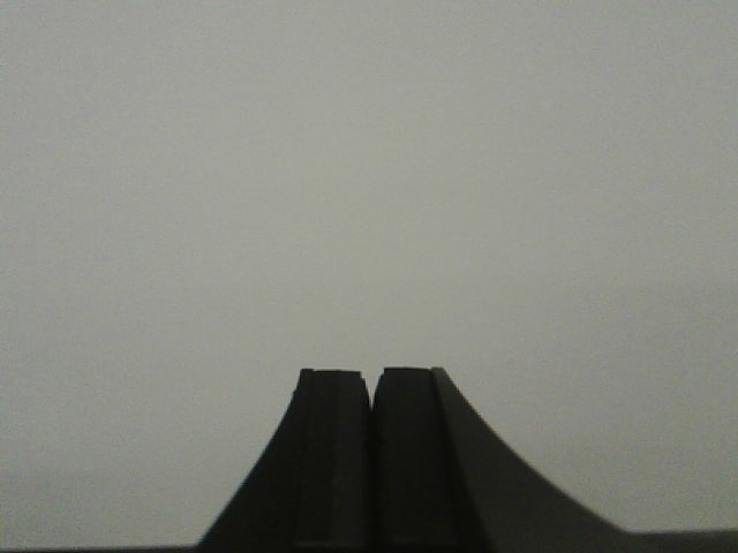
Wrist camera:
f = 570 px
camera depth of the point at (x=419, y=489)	8cm
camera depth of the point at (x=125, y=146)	75cm
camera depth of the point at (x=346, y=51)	61cm
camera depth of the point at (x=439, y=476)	9cm
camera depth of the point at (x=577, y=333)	82cm
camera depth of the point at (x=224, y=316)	78cm
